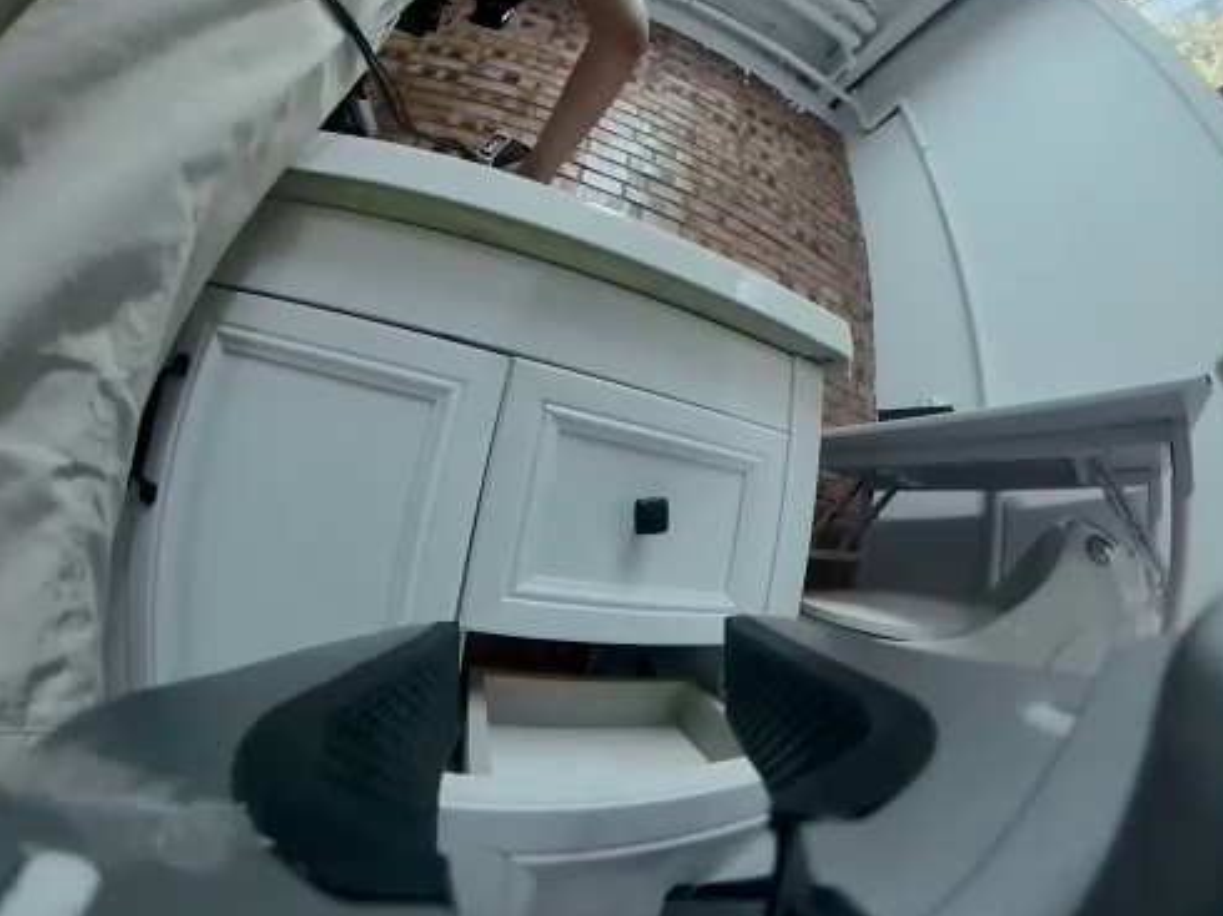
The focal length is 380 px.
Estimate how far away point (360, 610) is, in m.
0.25
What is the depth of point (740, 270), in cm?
34.0
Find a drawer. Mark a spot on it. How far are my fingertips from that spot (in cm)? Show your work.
Where the fingertips would meet: pixel (605, 598), depth ≈ 11.0 cm
Drawer: pixel (562, 562), depth ≈ 29.6 cm
Forward = object depth - fingertip depth = 29.6 - 11.0 = 18.6 cm
Right of the fingertips ≈ -2.2 cm
Down from the fingertips ≈ 5.9 cm
Straight-line distance = √(forward² + right² + down²) = √(18.6² + (-2.2)² + 5.9²) = 19.6 cm
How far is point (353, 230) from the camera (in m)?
0.28
